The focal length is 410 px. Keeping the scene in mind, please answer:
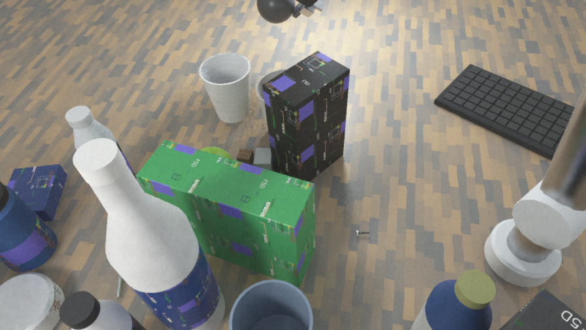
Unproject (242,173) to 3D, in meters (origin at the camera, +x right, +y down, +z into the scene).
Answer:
(-0.057, 0.010, 0.456)

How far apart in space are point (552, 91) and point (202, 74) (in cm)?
62.4

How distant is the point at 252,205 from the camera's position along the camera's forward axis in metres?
0.429

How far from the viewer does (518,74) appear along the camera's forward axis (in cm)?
77.2

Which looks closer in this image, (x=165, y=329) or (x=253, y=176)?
(x=253, y=176)

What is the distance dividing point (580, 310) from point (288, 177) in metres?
0.391

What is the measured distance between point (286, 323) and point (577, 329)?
30.7 centimetres

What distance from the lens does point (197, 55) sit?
2.805 feet

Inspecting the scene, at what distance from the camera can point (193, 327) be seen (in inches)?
18.02

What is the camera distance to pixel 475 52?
32.37 inches

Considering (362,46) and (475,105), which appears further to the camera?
(362,46)

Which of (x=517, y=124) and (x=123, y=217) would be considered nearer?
(x=123, y=217)

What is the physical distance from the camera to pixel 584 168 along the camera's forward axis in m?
0.375

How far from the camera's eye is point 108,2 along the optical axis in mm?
1010

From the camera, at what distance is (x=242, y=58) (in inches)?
27.06

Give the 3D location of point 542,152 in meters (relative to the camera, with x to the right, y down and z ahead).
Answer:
(0.391, -0.020, 0.639)

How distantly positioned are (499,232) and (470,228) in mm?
48
